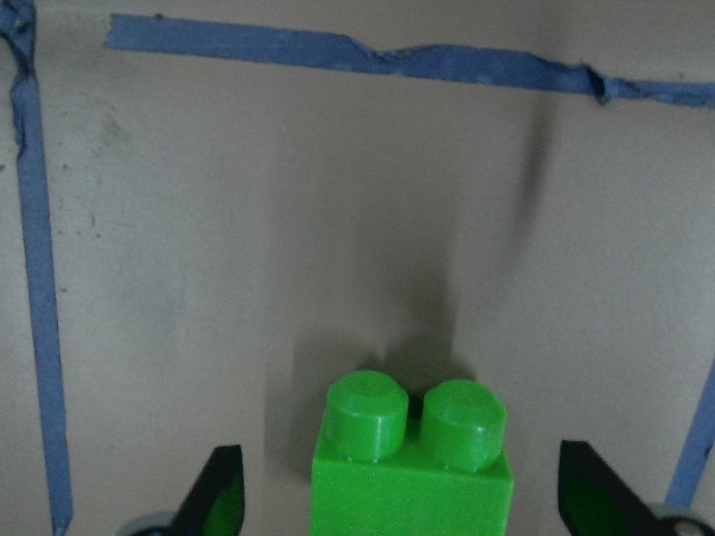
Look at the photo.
Prompt: Tell me how far into the scene the green block sits, measured from the camera. [centimeters] Digits only.
Response: 16.0

Prompt: I'm trying to aim at the green block — tell me the sideways and up/down shift. [centimeters] Digits only. Count left and down as positive.
Response: [0.1, 0.6]

